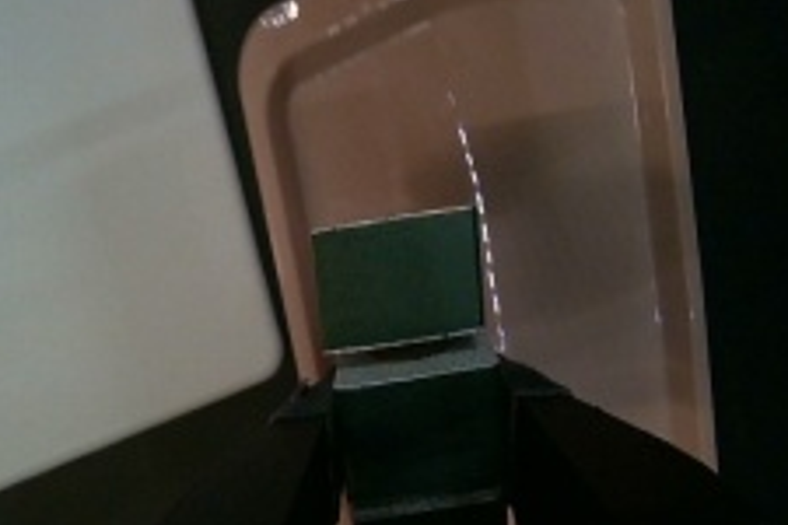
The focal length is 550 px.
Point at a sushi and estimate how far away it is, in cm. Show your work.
Position in the image: (408, 288)
Edges: (321, 291), (477, 269)
Span in the image = sqrt((477 - 321)^2 + (291 - 269)^2) = 158 px
Physical span: about 3.3 cm
Depth = focal length * physical span / span in the image = 550 * 3.3 / 158 = 11.5 cm
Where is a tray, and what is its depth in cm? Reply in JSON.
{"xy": [597, 124], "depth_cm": 20.3}
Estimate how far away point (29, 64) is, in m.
0.18
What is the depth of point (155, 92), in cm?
18.5
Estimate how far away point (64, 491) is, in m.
0.20
